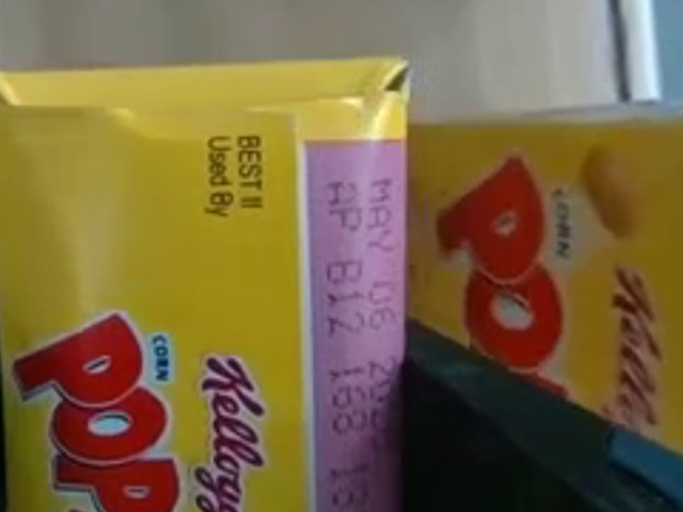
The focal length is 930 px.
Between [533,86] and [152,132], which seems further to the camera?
[533,86]

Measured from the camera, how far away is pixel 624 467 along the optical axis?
0.076 meters

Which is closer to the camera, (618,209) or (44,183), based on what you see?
(44,183)

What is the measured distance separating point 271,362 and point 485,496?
0.84 inches

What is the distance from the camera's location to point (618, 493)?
0.071 meters

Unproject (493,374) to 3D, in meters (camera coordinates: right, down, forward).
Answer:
(0.013, 0.011, 0.092)

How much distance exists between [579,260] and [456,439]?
54 mm

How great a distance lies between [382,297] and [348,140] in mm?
16

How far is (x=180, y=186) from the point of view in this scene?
0.278ft

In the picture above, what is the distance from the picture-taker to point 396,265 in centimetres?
9.4

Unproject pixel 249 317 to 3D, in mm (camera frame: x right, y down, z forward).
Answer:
(-9, 6, 87)

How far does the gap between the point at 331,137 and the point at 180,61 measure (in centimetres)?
12.7

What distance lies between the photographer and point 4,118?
0.271ft

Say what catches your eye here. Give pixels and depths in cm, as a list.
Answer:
- yellow cereal box [200,379]: 8.7 cm

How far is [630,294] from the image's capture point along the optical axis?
0.411 ft

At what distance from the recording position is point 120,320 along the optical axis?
8.5 centimetres

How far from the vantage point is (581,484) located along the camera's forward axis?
0.072 meters

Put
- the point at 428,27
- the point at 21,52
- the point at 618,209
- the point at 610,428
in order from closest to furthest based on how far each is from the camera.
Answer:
1. the point at 610,428
2. the point at 618,209
3. the point at 21,52
4. the point at 428,27
